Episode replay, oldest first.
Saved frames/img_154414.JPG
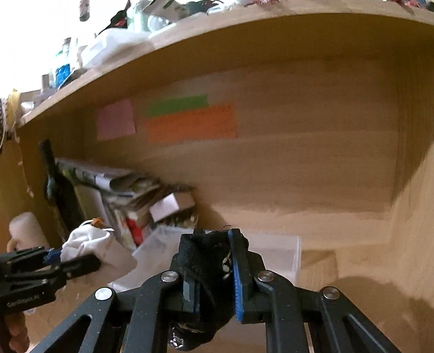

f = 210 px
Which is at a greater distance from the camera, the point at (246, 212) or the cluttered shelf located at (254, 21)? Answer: the point at (246, 212)
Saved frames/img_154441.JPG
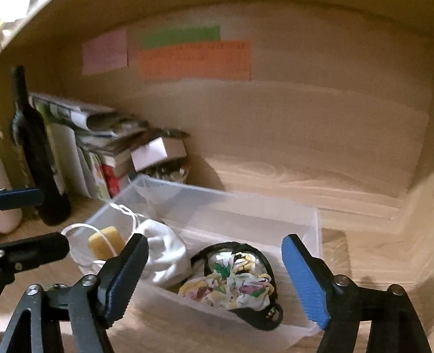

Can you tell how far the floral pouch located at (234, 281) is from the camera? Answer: 0.154 meters
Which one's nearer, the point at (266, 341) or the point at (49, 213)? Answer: the point at (266, 341)
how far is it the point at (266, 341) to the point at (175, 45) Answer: 0.421 meters
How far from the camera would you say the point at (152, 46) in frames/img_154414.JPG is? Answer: 0.164 meters
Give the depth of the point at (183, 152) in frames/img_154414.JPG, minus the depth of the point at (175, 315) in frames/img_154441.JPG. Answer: 0.261 meters
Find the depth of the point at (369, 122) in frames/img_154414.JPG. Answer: 0.293 meters
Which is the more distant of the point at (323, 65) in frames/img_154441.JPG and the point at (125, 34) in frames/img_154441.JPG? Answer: the point at (125, 34) in frames/img_154441.JPG
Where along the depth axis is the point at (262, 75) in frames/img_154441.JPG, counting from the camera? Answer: 0.290 meters
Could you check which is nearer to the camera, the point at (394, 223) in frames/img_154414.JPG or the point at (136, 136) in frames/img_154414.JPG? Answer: the point at (394, 223) in frames/img_154414.JPG
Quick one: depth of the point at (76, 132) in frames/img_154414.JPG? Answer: 0.523 meters
